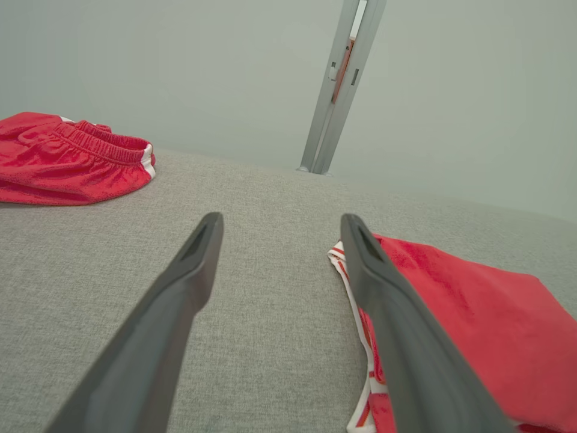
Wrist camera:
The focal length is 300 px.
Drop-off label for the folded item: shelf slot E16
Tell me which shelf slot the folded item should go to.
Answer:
The folded item should go to shelf slot E16.
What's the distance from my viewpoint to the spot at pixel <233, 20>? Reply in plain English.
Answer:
About 57.9 centimeters.
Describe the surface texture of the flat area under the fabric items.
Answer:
Finely speckled grey, like woven fabric
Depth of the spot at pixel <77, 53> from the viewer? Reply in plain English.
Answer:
58.2 centimeters or so.
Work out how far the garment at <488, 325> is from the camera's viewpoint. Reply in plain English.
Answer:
The garment at <488, 325> sits about 21.8 centimeters away.
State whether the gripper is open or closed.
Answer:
Open
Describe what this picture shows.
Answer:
Two dark gripper fingers reach over a speckled grey surface with a red garment with an elastic-looking gathered edge at the left and a folded red garment with white trim at the right, in front of a plain pale wall and a metal post.
